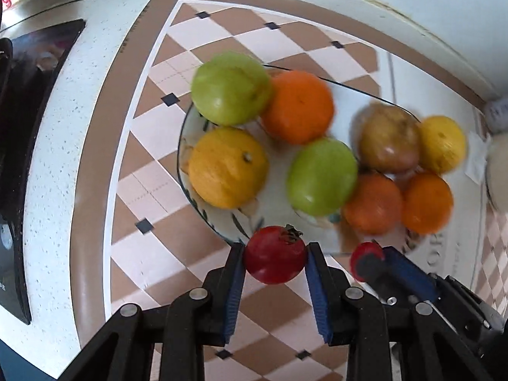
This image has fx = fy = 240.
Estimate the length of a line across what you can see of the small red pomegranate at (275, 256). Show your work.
Physical size ≈ 3.0 cm
Opposite edges: (271, 225), (279, 284)
Size in pixels = √((279 − 271)² + (284 − 225)²) = 60 px
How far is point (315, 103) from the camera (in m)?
0.17
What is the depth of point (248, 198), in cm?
16.0
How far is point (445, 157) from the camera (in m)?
0.18
